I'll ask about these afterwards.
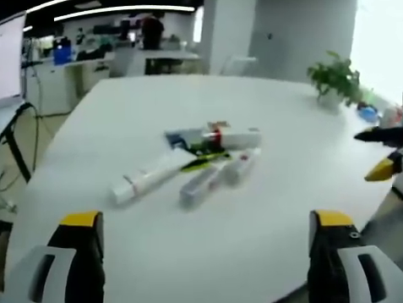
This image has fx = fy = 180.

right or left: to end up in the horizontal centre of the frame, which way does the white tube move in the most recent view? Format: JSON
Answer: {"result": "right"}
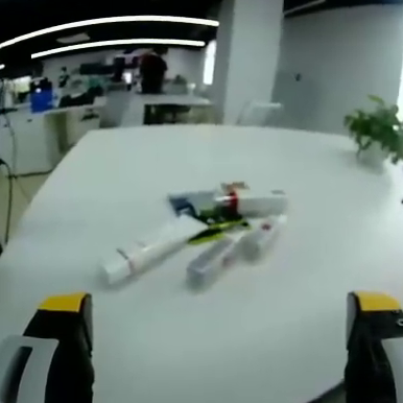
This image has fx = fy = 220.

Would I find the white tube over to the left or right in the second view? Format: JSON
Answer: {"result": "left"}
